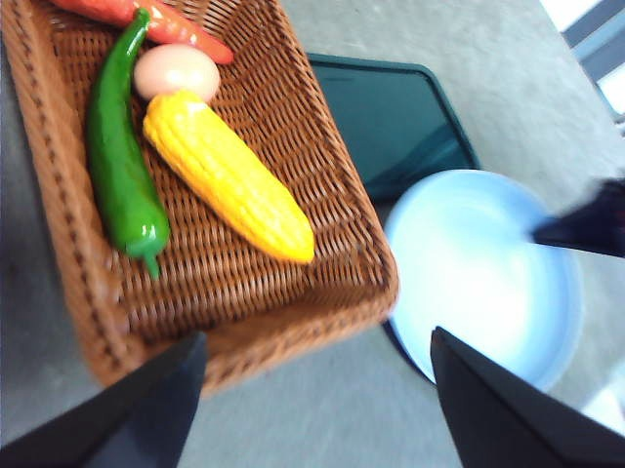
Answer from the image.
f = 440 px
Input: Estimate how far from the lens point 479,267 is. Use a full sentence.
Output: The distance between the lens and point 479,267 is 46.2 cm.
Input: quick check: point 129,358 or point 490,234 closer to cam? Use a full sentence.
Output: Of the two, point 129,358 and point 490,234, the one nearest the camera is point 129,358.
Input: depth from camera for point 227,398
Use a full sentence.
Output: The camera depth at point 227,398 is 28.0 cm.
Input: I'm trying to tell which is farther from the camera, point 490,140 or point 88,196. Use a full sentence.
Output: Looking at point 490,140 and point 88,196, the one further back is point 490,140.
